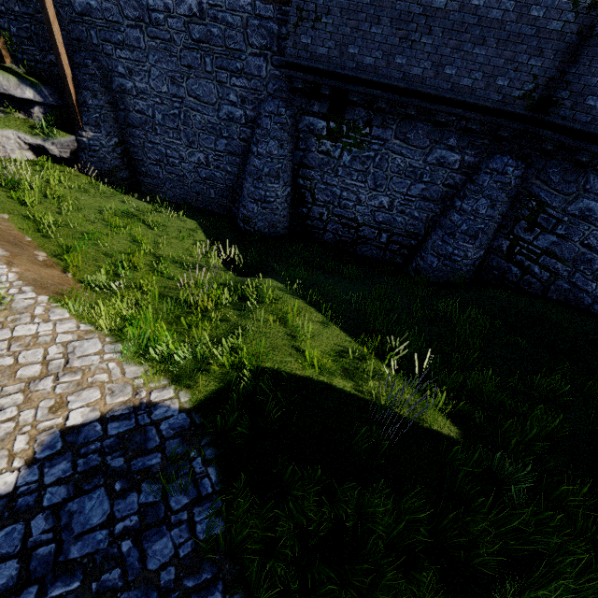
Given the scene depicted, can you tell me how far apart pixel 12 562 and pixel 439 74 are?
44.3 ft

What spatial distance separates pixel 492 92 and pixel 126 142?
15041mm

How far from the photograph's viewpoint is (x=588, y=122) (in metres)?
8.05

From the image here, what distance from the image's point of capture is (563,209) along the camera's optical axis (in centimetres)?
926

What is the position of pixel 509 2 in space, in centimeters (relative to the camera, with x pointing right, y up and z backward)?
(552, 777, -784)

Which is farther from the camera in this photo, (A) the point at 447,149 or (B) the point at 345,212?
(B) the point at 345,212

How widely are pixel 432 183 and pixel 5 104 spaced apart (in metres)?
18.1

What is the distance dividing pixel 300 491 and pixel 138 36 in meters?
15.8

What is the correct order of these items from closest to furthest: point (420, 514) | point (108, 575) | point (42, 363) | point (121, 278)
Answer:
point (108, 575) < point (420, 514) < point (42, 363) < point (121, 278)

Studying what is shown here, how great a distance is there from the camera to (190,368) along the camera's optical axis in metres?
5.50

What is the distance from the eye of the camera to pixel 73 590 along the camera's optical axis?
124 inches

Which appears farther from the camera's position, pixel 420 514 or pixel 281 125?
pixel 281 125

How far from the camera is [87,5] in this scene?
11258mm

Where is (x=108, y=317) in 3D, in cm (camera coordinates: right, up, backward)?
(-408, -39, -641)

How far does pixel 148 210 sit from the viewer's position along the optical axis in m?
12.9

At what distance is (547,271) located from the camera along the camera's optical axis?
32.7ft

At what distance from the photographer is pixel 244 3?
9867mm

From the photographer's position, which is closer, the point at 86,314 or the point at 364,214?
the point at 86,314

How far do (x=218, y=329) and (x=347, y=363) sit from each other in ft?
9.57

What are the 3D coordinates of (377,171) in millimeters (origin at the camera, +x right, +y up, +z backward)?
(3090, 4992, -11703)

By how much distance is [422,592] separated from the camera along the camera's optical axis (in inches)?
135

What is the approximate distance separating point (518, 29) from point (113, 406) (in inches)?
513

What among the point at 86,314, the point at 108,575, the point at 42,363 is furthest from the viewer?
the point at 86,314
